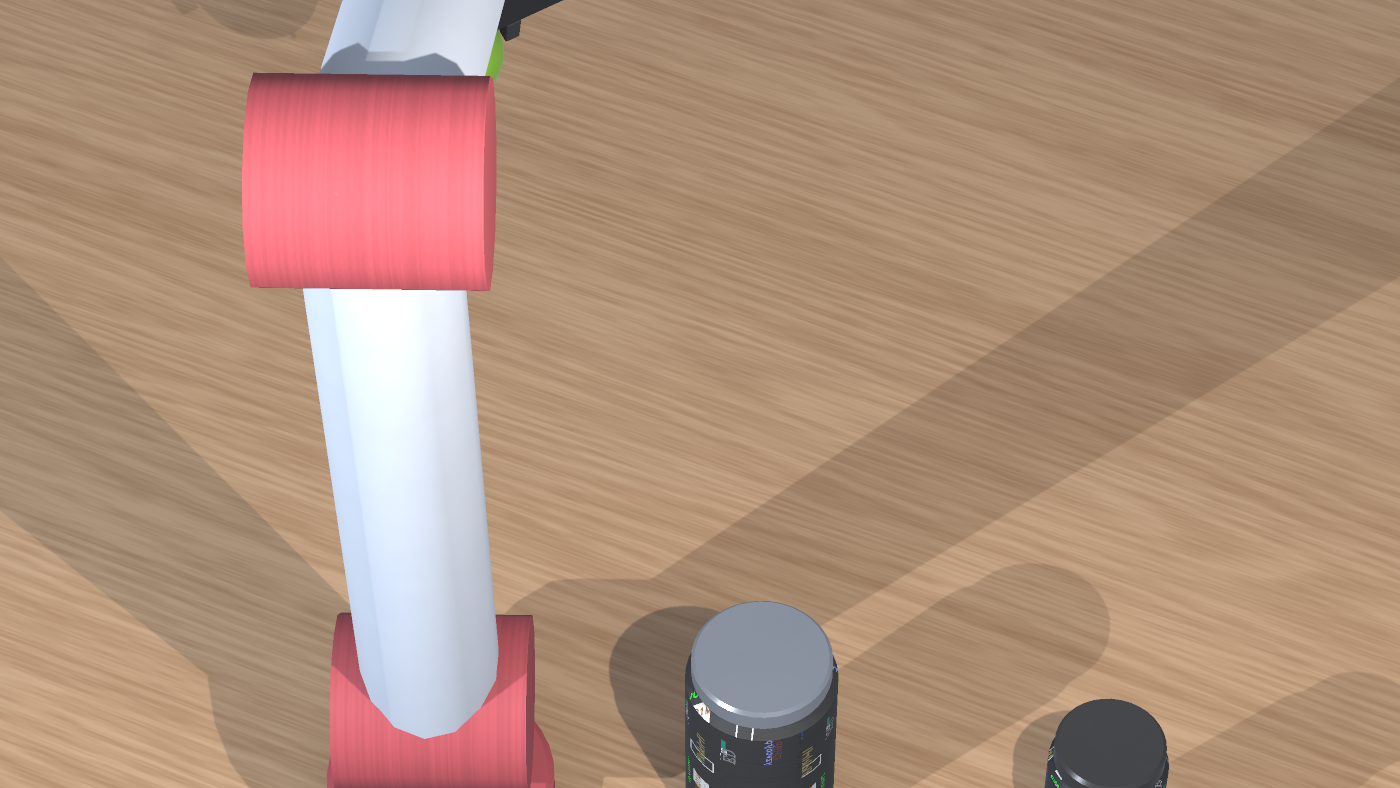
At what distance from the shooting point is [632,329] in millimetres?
2761

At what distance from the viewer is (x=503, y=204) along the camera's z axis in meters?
2.826

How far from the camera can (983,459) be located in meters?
2.696

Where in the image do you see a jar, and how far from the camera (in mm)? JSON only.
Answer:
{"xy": [760, 701], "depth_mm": 2402}

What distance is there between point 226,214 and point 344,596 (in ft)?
1.049

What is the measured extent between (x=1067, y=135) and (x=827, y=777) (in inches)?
22.55

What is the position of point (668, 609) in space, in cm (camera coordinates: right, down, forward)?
(-1.9, 13.1, 262.5)

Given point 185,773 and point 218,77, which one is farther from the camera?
point 218,77

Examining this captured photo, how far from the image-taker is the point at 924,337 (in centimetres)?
275.6

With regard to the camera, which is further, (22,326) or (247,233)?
(22,326)

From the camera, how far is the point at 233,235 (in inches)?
110.60

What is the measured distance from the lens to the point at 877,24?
292.5 centimetres

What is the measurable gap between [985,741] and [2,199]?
756 mm

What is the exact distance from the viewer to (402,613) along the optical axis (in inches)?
89.90

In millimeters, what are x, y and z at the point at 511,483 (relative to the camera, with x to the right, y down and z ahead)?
(-117, 56, 2684)

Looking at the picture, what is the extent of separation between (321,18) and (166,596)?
486 mm

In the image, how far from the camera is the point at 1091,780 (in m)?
2.395

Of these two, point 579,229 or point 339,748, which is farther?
point 579,229
